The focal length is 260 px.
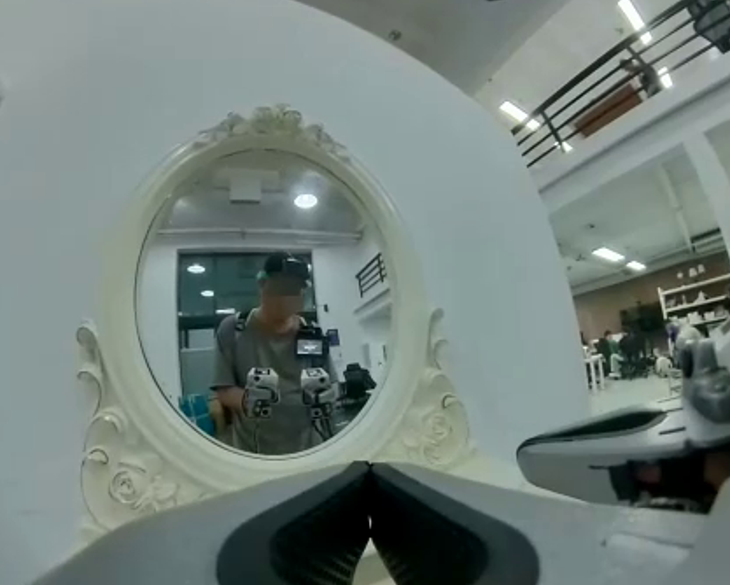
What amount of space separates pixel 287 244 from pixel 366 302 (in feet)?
0.59

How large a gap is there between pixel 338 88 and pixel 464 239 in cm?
50.6

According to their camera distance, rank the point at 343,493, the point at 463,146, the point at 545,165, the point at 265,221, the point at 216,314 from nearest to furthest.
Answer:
the point at 343,493, the point at 216,314, the point at 265,221, the point at 463,146, the point at 545,165

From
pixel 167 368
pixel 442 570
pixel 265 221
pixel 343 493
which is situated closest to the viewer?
pixel 442 570

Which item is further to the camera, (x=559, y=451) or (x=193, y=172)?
(x=193, y=172)

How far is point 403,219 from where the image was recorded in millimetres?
552

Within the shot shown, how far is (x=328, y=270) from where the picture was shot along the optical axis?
495mm

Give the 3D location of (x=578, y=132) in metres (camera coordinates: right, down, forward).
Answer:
(2.283, -1.840, 2.273)

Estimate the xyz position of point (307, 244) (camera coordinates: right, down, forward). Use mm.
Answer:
(-108, -92, 496)

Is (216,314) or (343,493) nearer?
(343,493)

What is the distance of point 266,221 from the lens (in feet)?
1.56

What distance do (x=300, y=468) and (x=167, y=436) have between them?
19.4cm

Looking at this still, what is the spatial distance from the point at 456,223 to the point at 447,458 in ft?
1.75

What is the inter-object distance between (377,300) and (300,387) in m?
0.22

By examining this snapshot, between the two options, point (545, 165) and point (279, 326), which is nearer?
point (279, 326)

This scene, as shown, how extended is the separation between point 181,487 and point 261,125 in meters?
0.64

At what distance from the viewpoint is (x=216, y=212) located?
440mm

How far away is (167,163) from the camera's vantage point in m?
0.39

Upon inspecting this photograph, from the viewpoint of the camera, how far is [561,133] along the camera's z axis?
2459 millimetres

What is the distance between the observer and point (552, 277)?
845mm

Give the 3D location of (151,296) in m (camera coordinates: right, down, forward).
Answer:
(-0.336, -0.004, 0.356)

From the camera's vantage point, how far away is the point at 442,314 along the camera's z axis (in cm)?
51.1

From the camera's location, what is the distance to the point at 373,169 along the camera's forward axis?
1.868 ft
